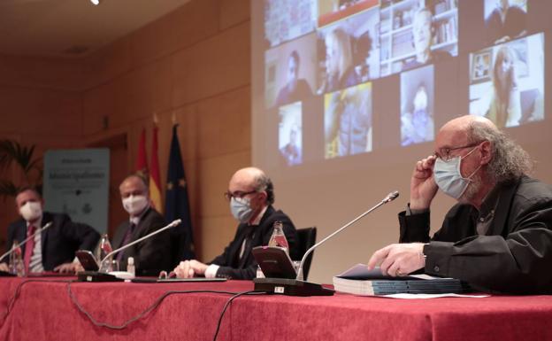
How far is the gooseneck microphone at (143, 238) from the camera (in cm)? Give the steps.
Opposite edges: (101, 261), (181, 219)
True span across the view ≈ 40.6 cm
Span in pixels = √((181 − 101)² + (261 − 219)²) = 90 px
Focal length ≈ 780 px
Depth = focal length × true span ÷ span in pixels = 780 × 40.6 ÷ 90 = 351.9 cm
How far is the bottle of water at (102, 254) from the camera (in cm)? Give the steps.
Opposite edges: (105, 233), (103, 271)
True span across the view ≈ 18.3 cm
Span in pixels = √((105 − 103)² + (271 − 233)²) = 38 px
Depth = focal length × true span ÷ span in pixels = 780 × 18.3 ÷ 38 = 375.6 cm
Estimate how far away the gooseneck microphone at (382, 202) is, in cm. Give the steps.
Opposite edges: (296, 279), (396, 191)
True span across the view ≈ 38.0 cm
Span in pixels = √((396 − 296)² + (279 − 191)²) = 133 px
Depth = focal length × true span ÷ span in pixels = 780 × 38.0 ÷ 133 = 222.9 cm
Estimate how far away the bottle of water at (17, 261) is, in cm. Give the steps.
Opposite edges: (15, 242), (19, 276)
True span across the view ≈ 18.8 cm
Span in pixels = √((19 − 15)² + (276 − 242)²) = 34 px
Depth = focal length × true span ÷ span in pixels = 780 × 18.8 ÷ 34 = 431.3 cm
